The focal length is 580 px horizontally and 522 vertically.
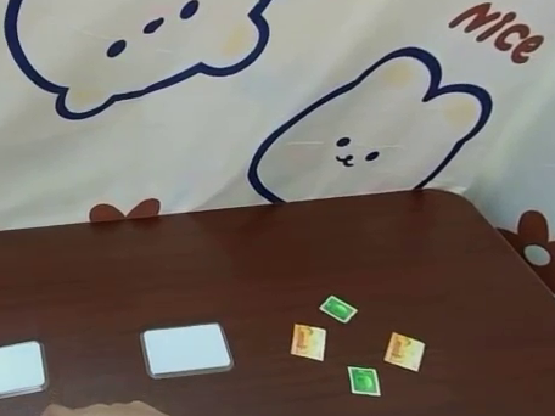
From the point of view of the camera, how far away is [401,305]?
2.170 ft

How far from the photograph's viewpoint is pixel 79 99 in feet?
1.788

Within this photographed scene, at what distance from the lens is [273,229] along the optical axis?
742 mm

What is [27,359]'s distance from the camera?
50.9 centimetres

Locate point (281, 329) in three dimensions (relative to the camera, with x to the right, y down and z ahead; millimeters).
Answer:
(3, 136, 606)

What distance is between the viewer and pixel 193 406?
0.529m

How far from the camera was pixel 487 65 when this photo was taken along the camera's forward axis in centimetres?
68.8

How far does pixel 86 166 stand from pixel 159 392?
10.86 inches

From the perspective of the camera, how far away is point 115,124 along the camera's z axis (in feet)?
1.934

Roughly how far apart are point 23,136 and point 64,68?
3.65 inches

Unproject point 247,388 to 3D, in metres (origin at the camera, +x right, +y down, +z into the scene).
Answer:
(-0.027, 0.188, 0.550)

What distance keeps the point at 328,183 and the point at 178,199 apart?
183 mm

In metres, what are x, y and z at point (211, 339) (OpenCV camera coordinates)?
(-0.063, 0.143, 0.569)

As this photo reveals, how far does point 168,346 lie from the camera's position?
0.549 metres

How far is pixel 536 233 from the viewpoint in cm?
77.8
